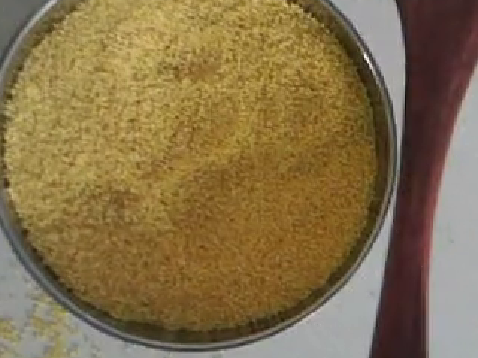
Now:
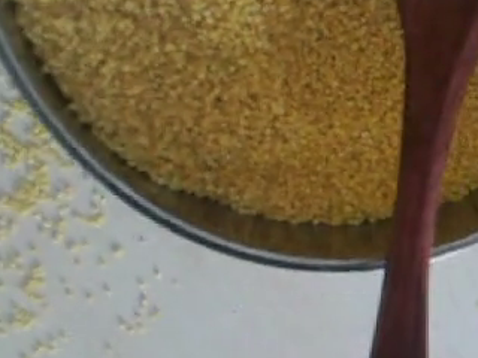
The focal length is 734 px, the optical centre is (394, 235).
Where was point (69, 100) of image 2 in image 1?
[59, 277]
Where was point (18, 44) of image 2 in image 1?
[29, 251]
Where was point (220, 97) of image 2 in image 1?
[146, 261]
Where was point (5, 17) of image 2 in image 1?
[21, 239]
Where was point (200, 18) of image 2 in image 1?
[130, 220]
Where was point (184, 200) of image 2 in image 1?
[131, 323]
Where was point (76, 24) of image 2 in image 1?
[60, 235]
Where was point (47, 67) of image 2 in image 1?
[45, 261]
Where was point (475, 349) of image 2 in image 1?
out of view
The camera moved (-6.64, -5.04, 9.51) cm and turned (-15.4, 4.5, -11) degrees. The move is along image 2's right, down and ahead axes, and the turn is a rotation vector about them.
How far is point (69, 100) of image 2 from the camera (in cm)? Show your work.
Match in image 1: (59, 277)
Lens distortion: small
With the camera's turn undone = (59, 277) rotated by (15.4, -4.5, 11) degrees = (-9, -1)
Disparity in y = -1 - 100 = -101 px
Pixels from centre = -1 - 235 = -236 px
Depth = (focal length * move down - pixels from centre * move ahead) / disparity = (734 * (-5.04) - (-236) * 9.51) / (-101) = (-3699.36 - (-2244.36)) / (-101) = -1455 / (-101) = 14.4 cm
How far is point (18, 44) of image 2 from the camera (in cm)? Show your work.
Match in image 1: (29, 251)
Lens distortion: too large to triangulate
Depth by eye ≈ 13.5 cm
